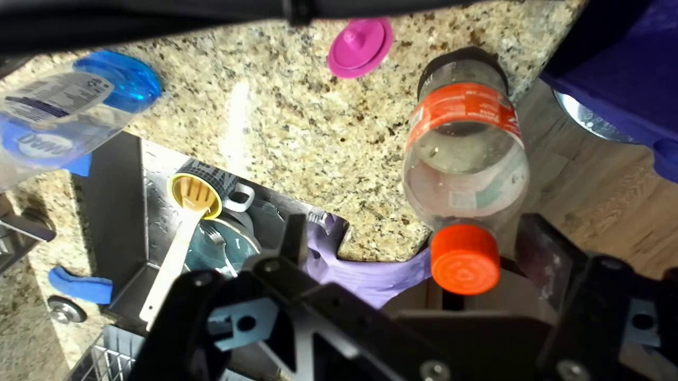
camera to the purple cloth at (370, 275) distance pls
20.9 in.
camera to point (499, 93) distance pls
10.1 in.
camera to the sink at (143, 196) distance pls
31.7 in.
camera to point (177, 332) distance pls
3.4 in.
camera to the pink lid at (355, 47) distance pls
10.8 in.
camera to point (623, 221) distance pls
58.3 in.
